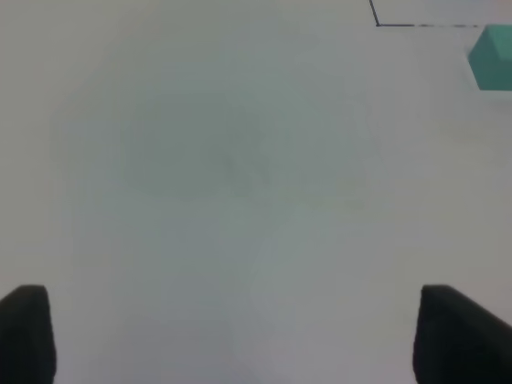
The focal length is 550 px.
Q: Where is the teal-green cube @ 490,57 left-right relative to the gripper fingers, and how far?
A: Right 227 mm
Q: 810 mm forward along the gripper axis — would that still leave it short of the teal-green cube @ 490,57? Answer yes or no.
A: No
